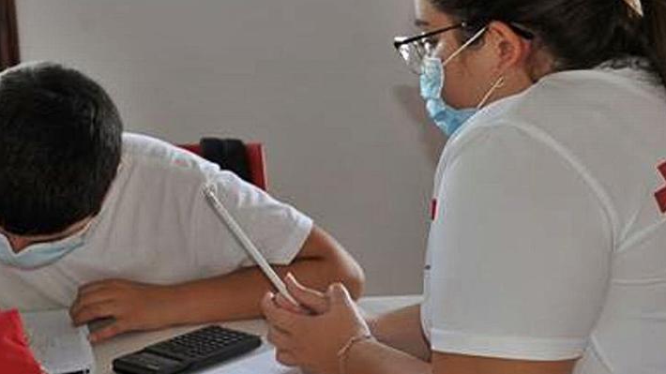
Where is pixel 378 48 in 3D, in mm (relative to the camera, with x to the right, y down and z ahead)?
(99, -301, 2518)

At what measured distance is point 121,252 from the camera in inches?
67.5

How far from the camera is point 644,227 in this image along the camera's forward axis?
1.09 metres

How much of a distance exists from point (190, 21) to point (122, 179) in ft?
2.75

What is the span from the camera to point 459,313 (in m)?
1.07

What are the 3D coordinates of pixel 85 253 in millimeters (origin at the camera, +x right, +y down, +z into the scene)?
(-360, 97, 1706)

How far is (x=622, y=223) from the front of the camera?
3.54ft

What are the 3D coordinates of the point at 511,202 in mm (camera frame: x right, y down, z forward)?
(162, 15, 1054)

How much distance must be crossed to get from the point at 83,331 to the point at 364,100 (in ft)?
3.79

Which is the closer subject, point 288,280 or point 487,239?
point 487,239

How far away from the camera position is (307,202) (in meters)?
2.60

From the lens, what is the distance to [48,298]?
5.67ft

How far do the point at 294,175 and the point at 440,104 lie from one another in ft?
3.90

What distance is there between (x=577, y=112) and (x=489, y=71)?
0.65ft

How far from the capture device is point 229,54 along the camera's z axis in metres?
2.51

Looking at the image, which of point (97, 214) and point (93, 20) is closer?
point (97, 214)

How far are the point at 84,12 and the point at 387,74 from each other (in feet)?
2.16

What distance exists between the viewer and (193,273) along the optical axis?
172 centimetres

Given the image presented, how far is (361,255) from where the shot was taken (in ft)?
8.63

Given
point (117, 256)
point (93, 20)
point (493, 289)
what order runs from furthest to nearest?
point (93, 20)
point (117, 256)
point (493, 289)

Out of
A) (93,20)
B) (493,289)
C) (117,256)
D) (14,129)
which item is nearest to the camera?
(493,289)

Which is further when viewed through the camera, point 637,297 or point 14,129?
point 14,129

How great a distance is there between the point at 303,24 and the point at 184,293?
41.3 inches
